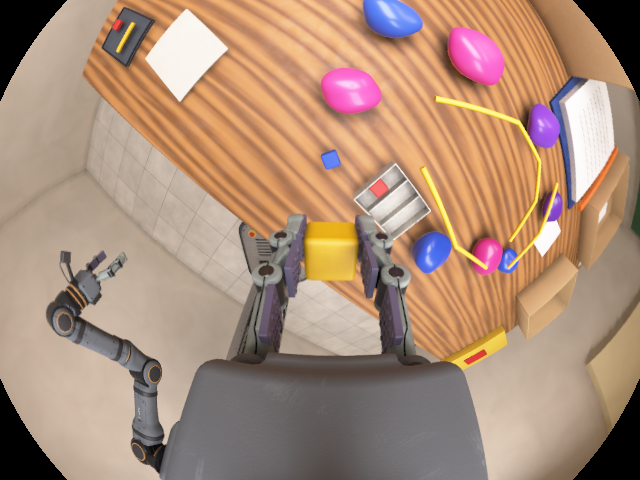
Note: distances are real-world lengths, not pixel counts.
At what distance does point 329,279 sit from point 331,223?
0.040m

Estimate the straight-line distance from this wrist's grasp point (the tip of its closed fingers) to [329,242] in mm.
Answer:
10

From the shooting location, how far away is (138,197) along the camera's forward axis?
1301mm

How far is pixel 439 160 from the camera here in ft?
1.432

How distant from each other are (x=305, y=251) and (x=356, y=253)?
0.108 ft

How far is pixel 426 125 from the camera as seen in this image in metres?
0.394

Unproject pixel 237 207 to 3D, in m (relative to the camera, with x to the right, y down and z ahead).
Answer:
(-0.223, -0.088, 0.533)

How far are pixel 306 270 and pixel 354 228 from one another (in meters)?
0.044

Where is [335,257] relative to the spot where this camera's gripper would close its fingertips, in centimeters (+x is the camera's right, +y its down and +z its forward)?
(0.3, 1.1, -0.4)

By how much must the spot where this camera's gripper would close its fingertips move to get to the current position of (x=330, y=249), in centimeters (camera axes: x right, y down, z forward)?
(-0.1, 0.5, -0.8)

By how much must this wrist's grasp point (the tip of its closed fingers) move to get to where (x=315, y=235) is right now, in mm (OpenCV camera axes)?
(-10, -4, -6)

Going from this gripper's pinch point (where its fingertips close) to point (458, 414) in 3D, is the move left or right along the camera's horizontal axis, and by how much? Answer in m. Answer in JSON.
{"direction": "right", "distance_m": 0.025}

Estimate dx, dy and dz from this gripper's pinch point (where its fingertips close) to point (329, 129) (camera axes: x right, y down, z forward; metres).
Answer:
(0.014, -0.244, 0.279)

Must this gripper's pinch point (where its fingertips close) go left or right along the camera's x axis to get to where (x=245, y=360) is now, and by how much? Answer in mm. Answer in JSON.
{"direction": "left", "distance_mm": 31}

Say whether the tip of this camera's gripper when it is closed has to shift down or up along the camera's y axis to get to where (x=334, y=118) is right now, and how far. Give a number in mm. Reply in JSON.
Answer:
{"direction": "up", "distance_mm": 265}

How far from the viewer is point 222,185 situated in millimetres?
498

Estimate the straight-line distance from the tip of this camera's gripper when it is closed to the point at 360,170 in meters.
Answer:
0.377

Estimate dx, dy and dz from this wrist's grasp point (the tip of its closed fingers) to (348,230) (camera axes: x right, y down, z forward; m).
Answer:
(0.012, -0.007, -0.001)

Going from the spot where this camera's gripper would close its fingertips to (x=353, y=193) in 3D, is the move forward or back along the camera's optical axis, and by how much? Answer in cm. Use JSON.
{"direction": "forward", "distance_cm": 36.1}

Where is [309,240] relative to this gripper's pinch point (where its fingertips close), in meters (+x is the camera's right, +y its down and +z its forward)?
(-0.014, 0.000, -0.009)
